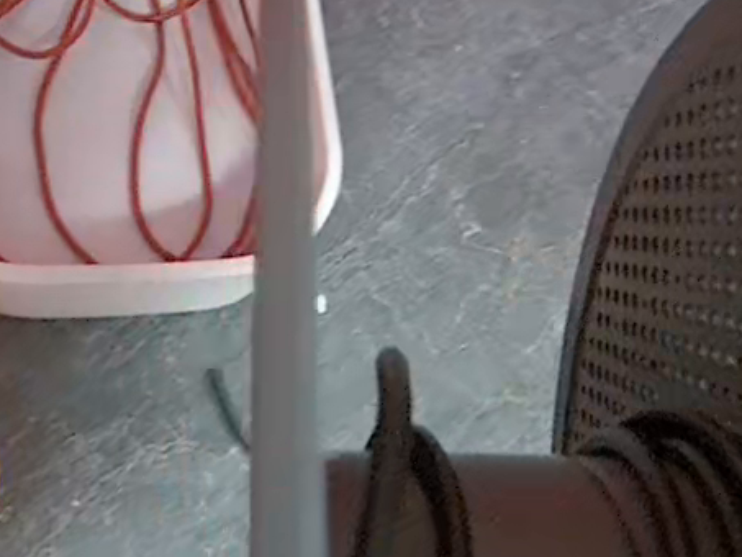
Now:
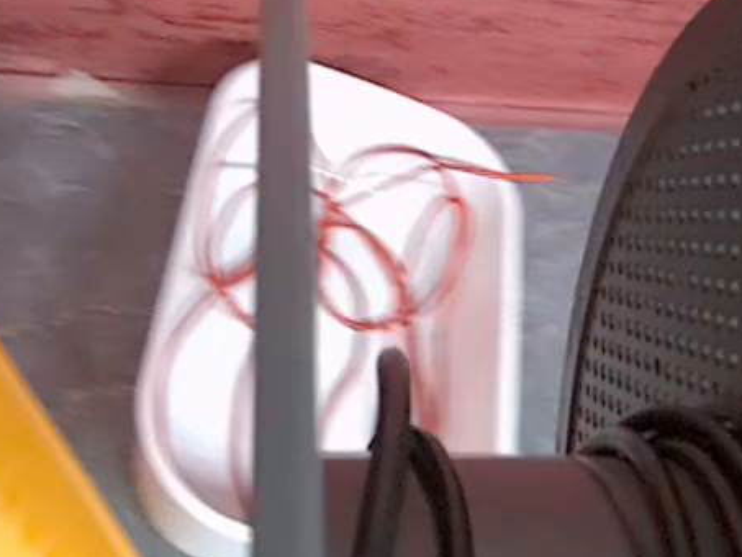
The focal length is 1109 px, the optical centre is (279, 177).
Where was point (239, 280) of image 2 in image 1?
[0, 10]
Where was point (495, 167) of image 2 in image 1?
out of view
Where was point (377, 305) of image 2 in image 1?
out of view
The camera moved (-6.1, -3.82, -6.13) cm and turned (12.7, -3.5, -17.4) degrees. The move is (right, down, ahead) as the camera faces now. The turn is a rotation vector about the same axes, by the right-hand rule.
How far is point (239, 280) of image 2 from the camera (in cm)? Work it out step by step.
Match in image 1: (0, 10)
Lens distortion: small, but non-square pixels can throw off triangulation
Depth by eye ~ 55.9 cm
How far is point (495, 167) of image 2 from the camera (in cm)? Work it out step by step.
Match in image 1: out of view, so can't triangulate
Depth by eye ~ 57.8 cm
